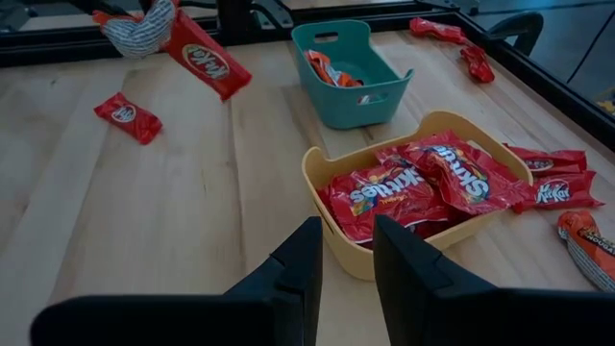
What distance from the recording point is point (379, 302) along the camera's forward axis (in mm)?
220

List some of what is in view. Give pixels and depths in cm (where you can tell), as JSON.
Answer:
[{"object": "teal bowl", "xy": [370, 96], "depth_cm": 31.5}, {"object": "red KitKat candy", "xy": [207, 58], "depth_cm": 22.0}, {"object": "yellow bowl", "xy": [315, 185]}]

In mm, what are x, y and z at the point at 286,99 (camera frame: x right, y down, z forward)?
(-29, -93, 389)

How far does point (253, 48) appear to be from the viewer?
1.583 ft

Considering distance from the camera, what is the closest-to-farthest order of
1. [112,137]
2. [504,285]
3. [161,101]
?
[504,285]
[112,137]
[161,101]

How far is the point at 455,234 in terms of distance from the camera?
8.05 inches

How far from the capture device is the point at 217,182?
0.969ft

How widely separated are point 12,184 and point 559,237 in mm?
488

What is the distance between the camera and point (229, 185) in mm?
292

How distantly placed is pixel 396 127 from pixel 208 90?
9.45 inches

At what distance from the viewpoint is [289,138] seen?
338 millimetres

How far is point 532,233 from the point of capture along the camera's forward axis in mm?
258

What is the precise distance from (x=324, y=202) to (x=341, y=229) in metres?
0.025

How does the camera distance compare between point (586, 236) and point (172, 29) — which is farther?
point (586, 236)

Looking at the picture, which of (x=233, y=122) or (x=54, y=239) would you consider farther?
(x=233, y=122)

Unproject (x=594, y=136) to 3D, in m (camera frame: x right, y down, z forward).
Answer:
(0.313, -0.042, 0.341)

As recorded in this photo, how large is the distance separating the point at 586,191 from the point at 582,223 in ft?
0.172

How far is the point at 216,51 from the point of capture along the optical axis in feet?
0.719
